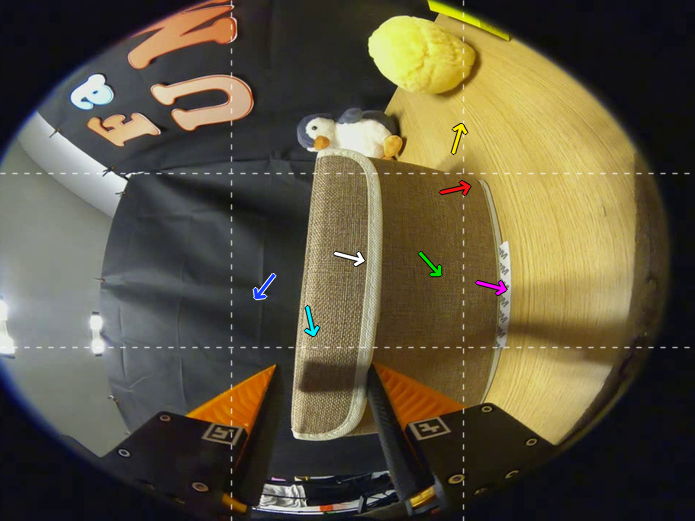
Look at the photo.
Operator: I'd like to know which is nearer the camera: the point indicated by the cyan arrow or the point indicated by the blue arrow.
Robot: The point indicated by the cyan arrow.
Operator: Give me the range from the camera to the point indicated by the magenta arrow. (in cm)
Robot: Approximately 19.5 centimeters.
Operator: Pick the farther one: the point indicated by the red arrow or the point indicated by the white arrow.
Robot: The point indicated by the red arrow.
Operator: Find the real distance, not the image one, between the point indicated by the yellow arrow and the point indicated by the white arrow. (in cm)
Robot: Approximately 28.0 centimeters.
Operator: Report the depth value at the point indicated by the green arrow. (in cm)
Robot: Approximately 18.2 centimeters.
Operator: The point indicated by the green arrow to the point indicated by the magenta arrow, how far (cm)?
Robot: Approximately 8.3 centimeters.
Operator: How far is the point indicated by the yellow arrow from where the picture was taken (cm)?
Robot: Approximately 24.7 centimeters.
